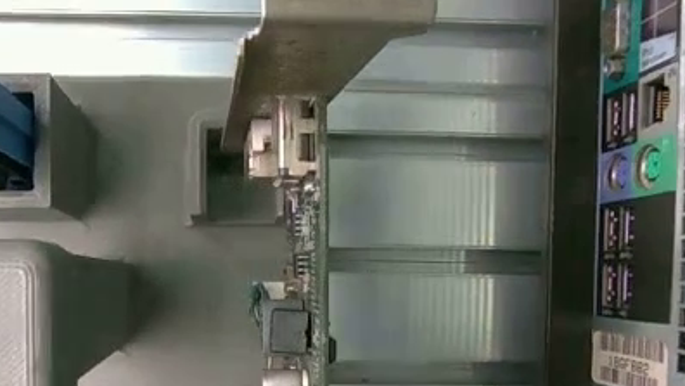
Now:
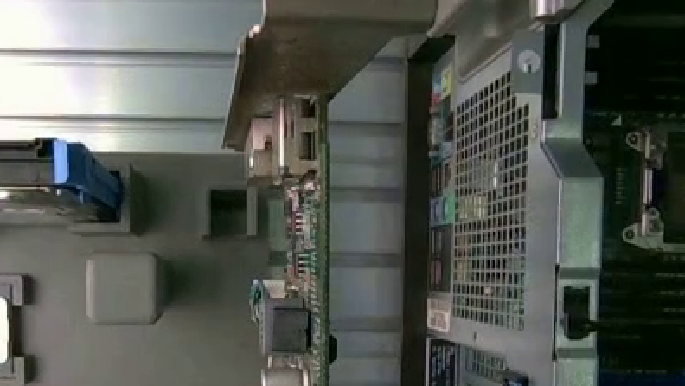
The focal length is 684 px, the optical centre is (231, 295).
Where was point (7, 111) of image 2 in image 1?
out of view
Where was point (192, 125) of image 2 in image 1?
[175, 27]
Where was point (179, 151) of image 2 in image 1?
[151, 73]
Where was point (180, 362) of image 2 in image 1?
out of view
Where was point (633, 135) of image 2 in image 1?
out of view
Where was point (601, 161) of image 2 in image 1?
out of view
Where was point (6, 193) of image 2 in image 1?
out of view
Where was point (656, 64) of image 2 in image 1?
out of view
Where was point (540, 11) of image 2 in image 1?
out of view
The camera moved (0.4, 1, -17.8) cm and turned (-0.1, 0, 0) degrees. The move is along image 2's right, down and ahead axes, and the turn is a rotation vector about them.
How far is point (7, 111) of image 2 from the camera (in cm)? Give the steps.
Same point in image 1: out of view, so can't triangulate
Depth: about 41.3 cm
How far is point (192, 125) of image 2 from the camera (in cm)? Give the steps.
Same point in image 1: (175, 27)
Lens distortion: small
Without the rotation = (175, 27) rotated by (0.1, 0, 0) degrees = (175, 26)
Parallax in y = 26 - 125 = -99 px
Pixels from centre = 26 - 295 = -269 px
Depth = (focal length * move down - pixels from centre * move ahead) / parallax = (684 * 1 - (-269) * (-17.8)) / (-99) = (684 - 4788.2) / (-99) = -4104.2 / (-99) = 41.5 cm
